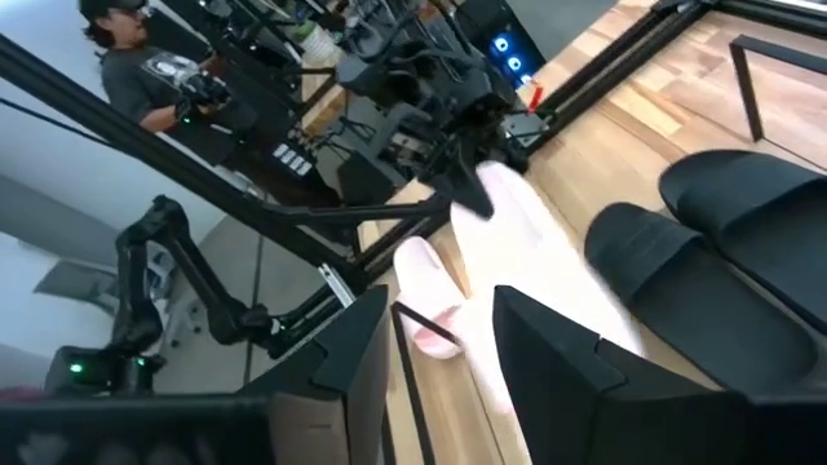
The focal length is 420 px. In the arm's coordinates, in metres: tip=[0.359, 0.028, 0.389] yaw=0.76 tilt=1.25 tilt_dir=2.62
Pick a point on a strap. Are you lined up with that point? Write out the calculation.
Strap: pixel (756, 180)
Where the gripper would land, going straight down: below the image
Offset right in the image ≈ 0.126 m
Offset up in the image ≈ 0.215 m
Image right, in the arm's axes = (cos(yaw), sin(yaw)) = (cos(0.76), sin(0.76)) = (0.725, 0.689)
Image up, in the arm's axes = (-sin(yaw), cos(yaw)) = (-0.689, 0.725)
Move = offset right × image right + offset up × image up = 0.126 × (0.725, 0.689) + 0.215 × (-0.689, 0.725) = (-0.057, 0.243) m
New position = tip + move = (0.359, 0.028) + (-0.057, 0.243) = (0.302, 0.271) m
Distance to move = √((-0.057)² + 0.243²) = 0.250 m
Lined up (within 0.02 m)? 0.250 ≥ 0.02, so no
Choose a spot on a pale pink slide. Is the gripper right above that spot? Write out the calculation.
Pale pink slide: pixel (507, 238)
Where the gripper would land, going straight down: below the image
Offset right in the image ≈ -0.048 m
Offset up in the image ≈ 0.160 m
Image right, in the arm's axes = (cos(yaw), sin(yaw)) = (cos(0.76), sin(0.76)) = (0.725, 0.689)
Image up, in the arm's axes = (-sin(yaw), cos(yaw)) = (-0.689, 0.725)
Move = offset right × image right + offset up × image up = -0.048 × (0.725, 0.689) + 0.160 × (-0.689, 0.725) = (-0.145, 0.083) m
New position = tip + move = (0.359, 0.028) + (-0.145, 0.083) = (0.214, 0.111) m
Distance to move = √((-0.145)² + 0.083²) = 0.167 m
Lined up (within 0.02 m)? 0.167 ≥ 0.02, so no
